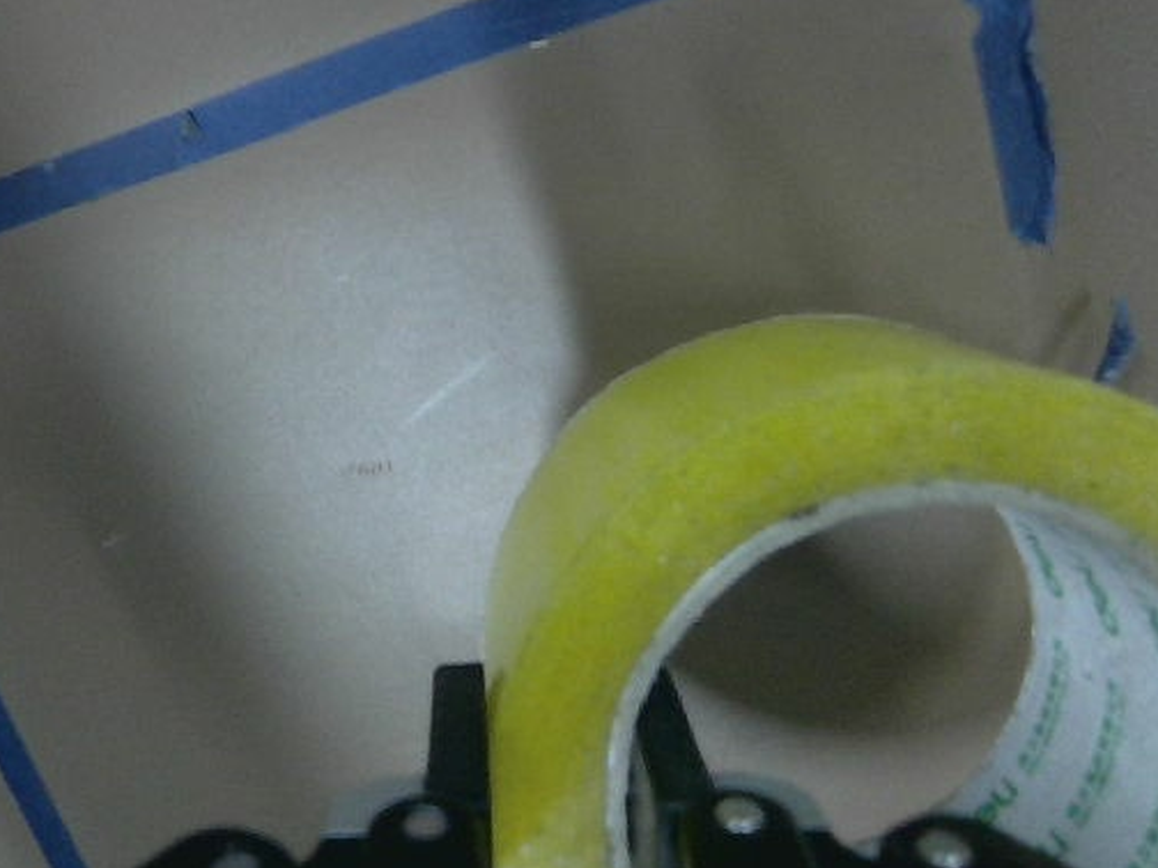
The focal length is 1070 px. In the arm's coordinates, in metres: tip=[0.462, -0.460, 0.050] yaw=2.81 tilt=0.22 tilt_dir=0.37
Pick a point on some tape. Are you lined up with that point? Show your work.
Tape: at (770, 432)
Going straight down, the gripper lands at: (550, 734)
Error right in the picture ≈ 0.028 m
Error up in the picture ≈ 0.053 m
Picture right, in the arm's axes = (cos(yaw), sin(yaw)) = (cos(2.81), sin(2.81)) = (-0.946, 0.326)
Picture up, in the arm's axes = (-sin(yaw), cos(yaw)) = (-0.326, -0.946)
Move = error right * picture right + error up * picture up = 0.028 * (-0.946, 0.326) + 0.053 * (-0.326, -0.946) = (-0.044, -0.041) m
New position = tip + move = (0.462, -0.460) + (-0.044, -0.041) = (0.418, -0.501) m
Distance to move = sqrt((-0.044)^2 + (-0.041)^2) = 0.060 m
Lined up (within 0.02 m)? 0.060 >= 0.02, so no
